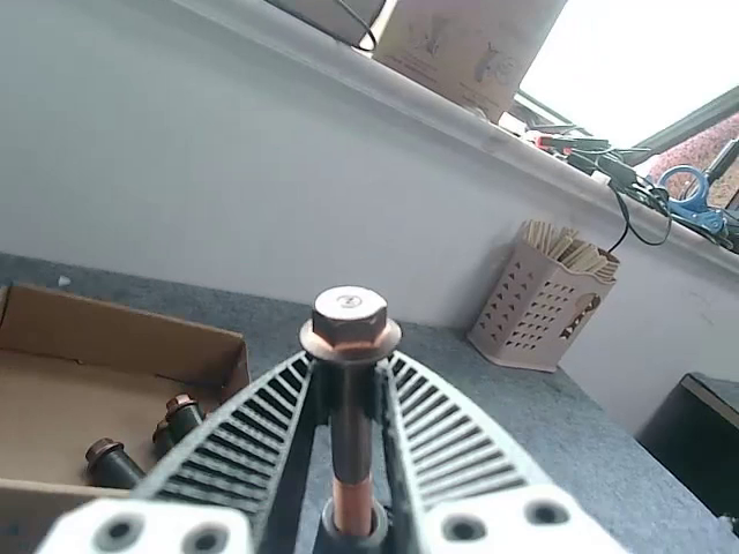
the spot at (472, 500) depth (from camera) - 7 cm
the spot at (620, 403) depth (from camera) - 108 cm
the spot at (60, 192) depth (from camera) - 42 cm
the spot at (471, 176) depth (from camera) - 62 cm
